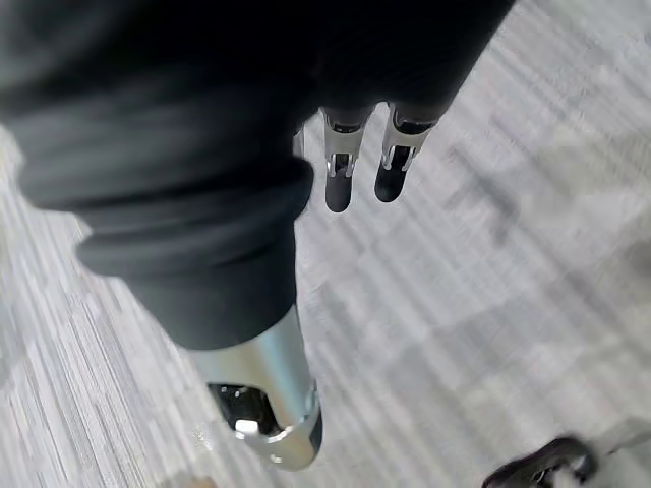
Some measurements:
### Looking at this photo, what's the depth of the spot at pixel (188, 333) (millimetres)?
approx. 76 mm

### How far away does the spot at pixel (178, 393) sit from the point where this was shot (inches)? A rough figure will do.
approx. 32 in

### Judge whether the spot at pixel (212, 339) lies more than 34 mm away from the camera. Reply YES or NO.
YES

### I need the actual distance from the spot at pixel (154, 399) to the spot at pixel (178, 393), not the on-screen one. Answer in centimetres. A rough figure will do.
approx. 11 cm

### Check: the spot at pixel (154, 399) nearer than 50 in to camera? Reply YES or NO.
YES

